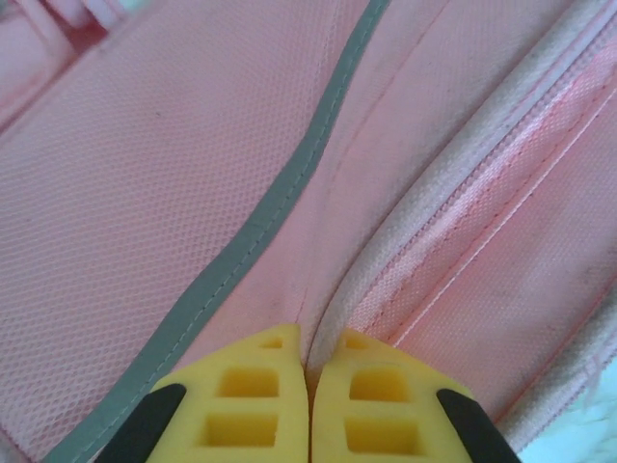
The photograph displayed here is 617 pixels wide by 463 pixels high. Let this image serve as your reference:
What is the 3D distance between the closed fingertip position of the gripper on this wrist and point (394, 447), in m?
0.04

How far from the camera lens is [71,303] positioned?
0.12 m

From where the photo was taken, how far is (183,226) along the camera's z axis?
132mm

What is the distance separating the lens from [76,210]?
0.13m

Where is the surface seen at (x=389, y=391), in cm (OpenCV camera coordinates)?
(1.6, 3.0, 7.1)

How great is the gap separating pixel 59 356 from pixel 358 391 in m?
0.10

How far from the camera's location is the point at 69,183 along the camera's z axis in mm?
136

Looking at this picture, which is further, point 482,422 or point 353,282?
point 353,282

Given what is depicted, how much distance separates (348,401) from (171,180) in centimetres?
10.4

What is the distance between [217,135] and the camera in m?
0.14

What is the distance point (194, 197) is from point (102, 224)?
0.03m

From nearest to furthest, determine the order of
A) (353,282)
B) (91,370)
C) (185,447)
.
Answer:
(185,447)
(353,282)
(91,370)

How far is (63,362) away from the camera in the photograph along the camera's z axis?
0.391 feet

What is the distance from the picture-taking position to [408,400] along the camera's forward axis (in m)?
0.06

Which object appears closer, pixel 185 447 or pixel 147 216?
pixel 185 447

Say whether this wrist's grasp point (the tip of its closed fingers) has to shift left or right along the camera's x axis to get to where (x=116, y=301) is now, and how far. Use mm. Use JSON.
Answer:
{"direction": "left", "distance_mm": 65}

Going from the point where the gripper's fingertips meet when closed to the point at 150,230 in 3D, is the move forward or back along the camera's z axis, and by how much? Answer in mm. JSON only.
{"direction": "forward", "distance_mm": 36}

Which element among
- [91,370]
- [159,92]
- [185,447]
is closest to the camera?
[185,447]

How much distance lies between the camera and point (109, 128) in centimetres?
14.3

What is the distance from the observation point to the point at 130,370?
0.12m

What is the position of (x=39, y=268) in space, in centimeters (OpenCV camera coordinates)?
(-9.1, 1.3, 12.7)

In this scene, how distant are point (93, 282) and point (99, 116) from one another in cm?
6.5

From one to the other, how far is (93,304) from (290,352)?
83mm

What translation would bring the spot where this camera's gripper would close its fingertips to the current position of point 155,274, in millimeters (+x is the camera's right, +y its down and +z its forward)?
(-52, -15, 32)

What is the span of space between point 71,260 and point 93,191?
0.085ft

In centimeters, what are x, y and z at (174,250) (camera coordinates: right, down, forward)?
(-4.5, 0.7, 13.0)

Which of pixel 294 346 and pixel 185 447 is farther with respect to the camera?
pixel 294 346
